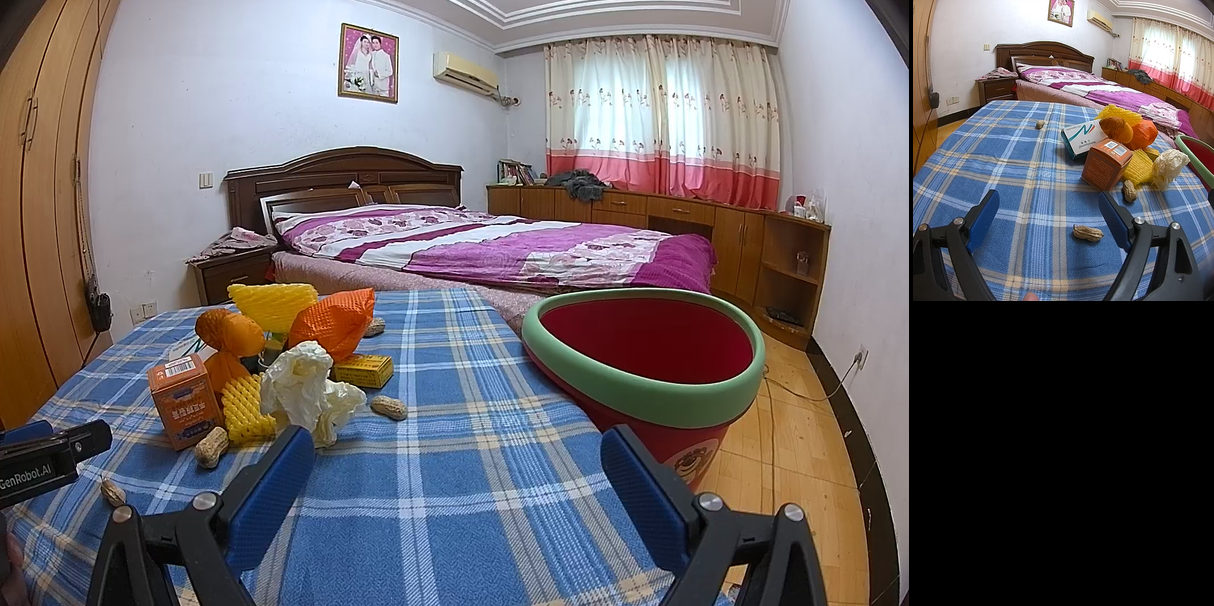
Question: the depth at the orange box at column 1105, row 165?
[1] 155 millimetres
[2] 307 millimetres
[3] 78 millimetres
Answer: 1

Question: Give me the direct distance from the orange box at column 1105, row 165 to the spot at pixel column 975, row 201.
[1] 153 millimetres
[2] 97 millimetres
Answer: 1

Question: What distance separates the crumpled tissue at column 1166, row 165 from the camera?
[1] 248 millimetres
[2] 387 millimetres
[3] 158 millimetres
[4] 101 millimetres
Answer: 3

